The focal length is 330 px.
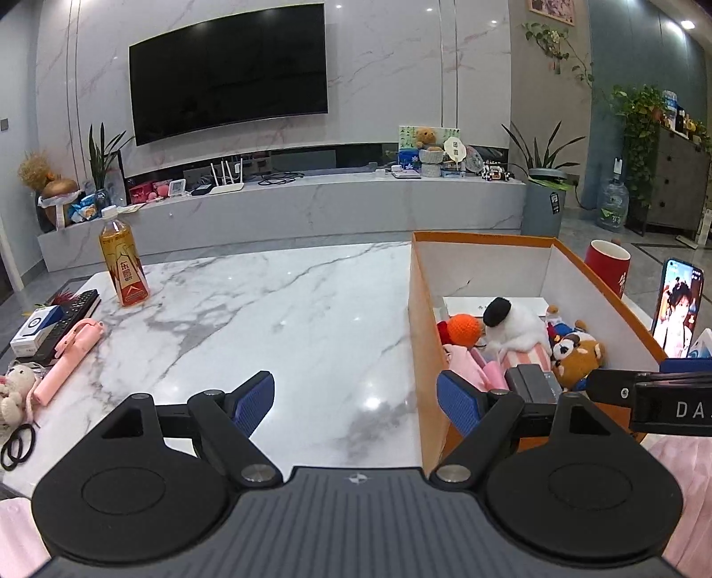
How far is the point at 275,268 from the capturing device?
574mm

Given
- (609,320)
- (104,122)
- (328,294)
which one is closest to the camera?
(609,320)

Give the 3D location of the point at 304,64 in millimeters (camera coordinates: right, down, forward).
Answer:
(-264, -1200, 1360)

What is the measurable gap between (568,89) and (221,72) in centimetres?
214.2

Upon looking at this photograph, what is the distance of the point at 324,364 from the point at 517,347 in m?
0.205

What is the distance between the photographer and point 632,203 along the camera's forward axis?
1.852 meters

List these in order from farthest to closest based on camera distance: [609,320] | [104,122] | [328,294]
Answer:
[104,122]
[328,294]
[609,320]

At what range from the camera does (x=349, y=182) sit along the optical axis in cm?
161.9

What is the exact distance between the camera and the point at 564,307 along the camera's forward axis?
14.38 inches

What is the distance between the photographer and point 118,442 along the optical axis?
6.0cm

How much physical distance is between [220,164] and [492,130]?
5.312 ft

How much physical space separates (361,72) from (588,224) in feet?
6.227

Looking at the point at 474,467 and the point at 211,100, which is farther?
the point at 211,100

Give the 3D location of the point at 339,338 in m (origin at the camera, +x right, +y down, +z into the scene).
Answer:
(-0.021, 0.045, 0.404)

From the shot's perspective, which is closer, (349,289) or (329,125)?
(349,289)

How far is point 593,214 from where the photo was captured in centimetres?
202.9

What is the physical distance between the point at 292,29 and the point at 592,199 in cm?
233.5

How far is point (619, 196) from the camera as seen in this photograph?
176.9cm

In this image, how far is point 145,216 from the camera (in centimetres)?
155.3

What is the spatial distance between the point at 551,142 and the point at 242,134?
1864 millimetres

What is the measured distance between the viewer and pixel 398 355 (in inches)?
14.75

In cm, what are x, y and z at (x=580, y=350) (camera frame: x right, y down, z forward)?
(21.8, 4.8, 26.9)

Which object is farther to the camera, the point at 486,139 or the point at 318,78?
the point at 486,139
